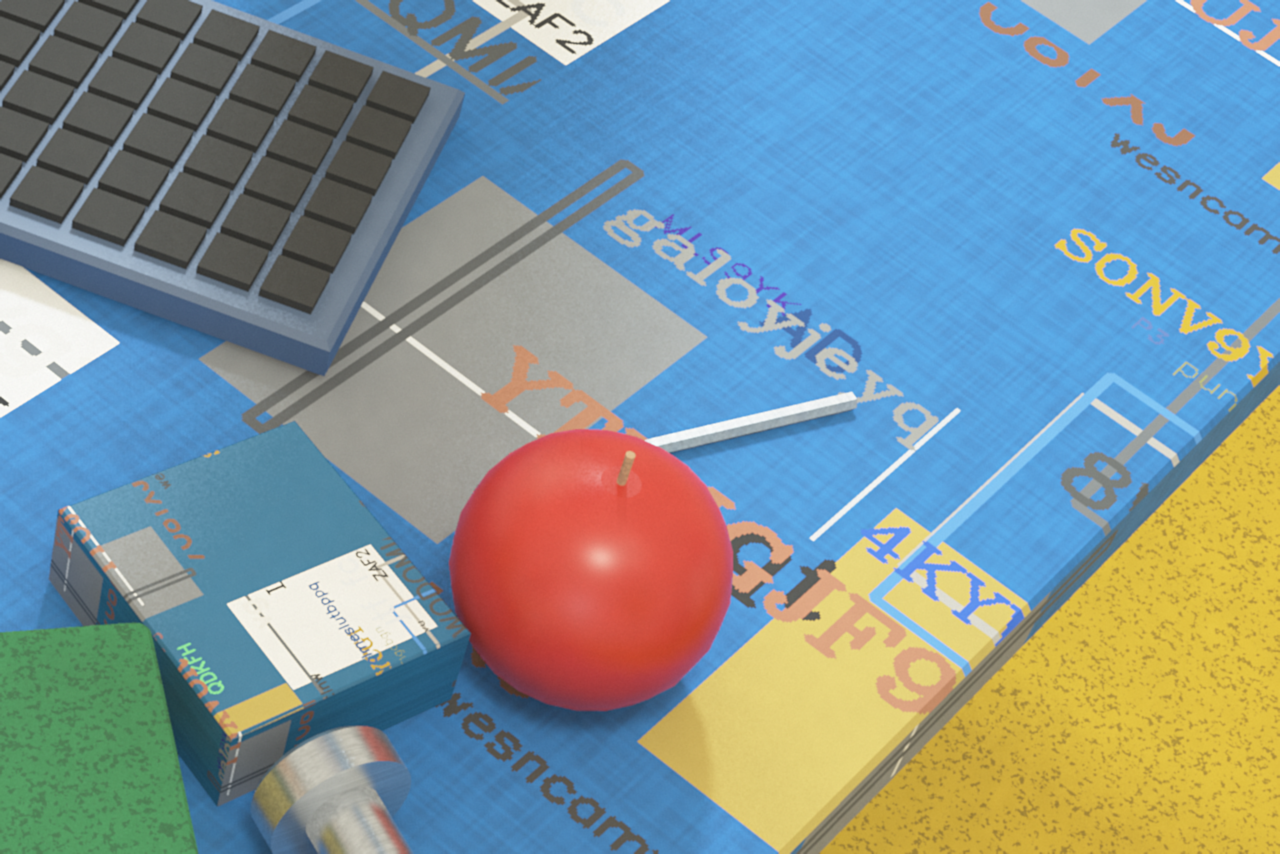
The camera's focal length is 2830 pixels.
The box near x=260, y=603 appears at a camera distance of 28.0 inches.
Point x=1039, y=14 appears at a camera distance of 40.2 inches.
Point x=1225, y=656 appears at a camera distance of 79.2 inches.
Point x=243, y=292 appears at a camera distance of 31.8 inches.
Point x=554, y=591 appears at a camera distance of 27.6 inches.
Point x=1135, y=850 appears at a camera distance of 73.5 inches.
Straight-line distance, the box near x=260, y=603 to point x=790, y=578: 6.5 inches.
